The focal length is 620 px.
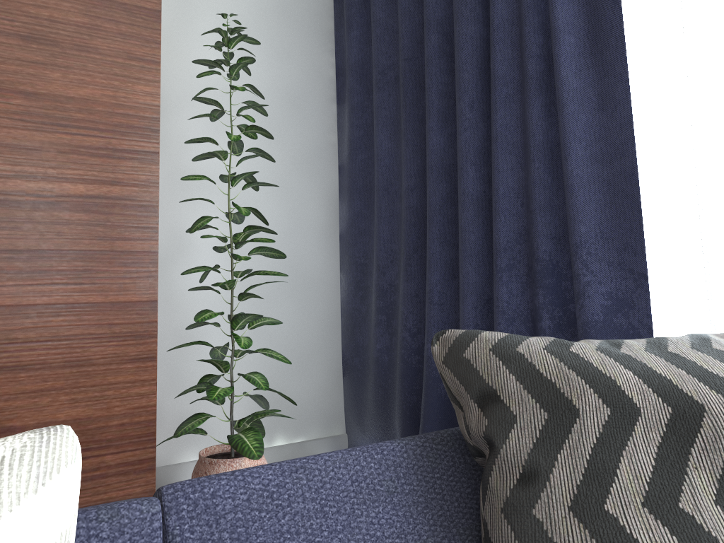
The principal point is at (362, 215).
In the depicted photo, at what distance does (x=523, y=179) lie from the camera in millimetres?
2135

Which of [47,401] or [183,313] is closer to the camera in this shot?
[47,401]

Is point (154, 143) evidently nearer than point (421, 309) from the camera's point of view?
Yes

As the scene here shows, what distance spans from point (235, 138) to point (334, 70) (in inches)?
46.4

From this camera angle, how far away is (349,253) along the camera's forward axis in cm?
299

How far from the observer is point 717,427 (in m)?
0.75

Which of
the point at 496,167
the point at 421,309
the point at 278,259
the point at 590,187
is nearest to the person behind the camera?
the point at 590,187

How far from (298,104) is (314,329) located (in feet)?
3.58

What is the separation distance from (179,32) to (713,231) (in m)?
2.23

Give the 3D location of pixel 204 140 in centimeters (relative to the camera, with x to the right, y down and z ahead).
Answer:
(-57, -27, 225)

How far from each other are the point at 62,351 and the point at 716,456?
1.31 m

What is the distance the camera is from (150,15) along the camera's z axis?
163cm

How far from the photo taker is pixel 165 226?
8.63 feet

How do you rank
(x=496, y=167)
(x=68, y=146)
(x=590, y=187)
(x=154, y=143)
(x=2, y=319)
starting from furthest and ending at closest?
(x=496, y=167) > (x=590, y=187) > (x=154, y=143) > (x=68, y=146) > (x=2, y=319)

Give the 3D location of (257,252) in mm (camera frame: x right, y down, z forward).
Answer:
(-377, 134, 2258)

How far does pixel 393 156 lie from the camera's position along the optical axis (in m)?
2.76

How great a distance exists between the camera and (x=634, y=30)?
6.24ft

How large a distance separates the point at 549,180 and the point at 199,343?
1.32 meters

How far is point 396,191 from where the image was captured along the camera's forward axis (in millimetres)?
2740

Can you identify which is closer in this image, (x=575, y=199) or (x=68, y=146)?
(x=68, y=146)

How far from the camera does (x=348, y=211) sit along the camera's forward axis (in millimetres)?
2997

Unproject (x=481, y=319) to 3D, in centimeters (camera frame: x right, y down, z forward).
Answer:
(43, 37, 226)

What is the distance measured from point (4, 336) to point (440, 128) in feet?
5.46
